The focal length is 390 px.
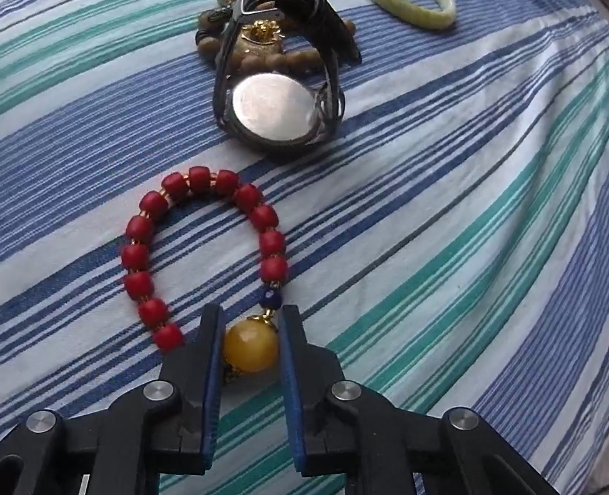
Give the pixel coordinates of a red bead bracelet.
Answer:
(198, 178)

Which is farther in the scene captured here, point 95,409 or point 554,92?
point 554,92

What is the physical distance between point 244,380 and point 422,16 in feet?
0.76

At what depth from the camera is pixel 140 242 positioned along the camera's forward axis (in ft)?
0.41

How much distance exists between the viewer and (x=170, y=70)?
0.504ft

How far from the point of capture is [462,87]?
0.21 meters

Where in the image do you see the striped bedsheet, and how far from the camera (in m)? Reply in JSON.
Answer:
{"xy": [438, 242], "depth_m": 0.164}

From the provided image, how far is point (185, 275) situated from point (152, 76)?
92 millimetres

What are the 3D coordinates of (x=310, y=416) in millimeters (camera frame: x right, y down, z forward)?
(2, 35, 75)

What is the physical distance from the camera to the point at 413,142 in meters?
0.18

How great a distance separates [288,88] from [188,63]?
0.160 ft

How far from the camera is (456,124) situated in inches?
7.58

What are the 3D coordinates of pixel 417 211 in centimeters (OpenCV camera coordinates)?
(5.0, -1.5, 16.6)

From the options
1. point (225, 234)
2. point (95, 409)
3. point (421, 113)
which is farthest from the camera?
point (421, 113)

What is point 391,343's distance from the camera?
0.14m

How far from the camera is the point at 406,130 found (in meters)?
0.18

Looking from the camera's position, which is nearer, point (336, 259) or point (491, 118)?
point (336, 259)

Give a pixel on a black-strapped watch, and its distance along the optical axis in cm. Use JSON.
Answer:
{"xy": [273, 105], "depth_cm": 15.0}

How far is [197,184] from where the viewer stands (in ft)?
0.44

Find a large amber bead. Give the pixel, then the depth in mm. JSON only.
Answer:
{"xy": [249, 347], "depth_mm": 112}

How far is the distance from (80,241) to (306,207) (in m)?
0.09
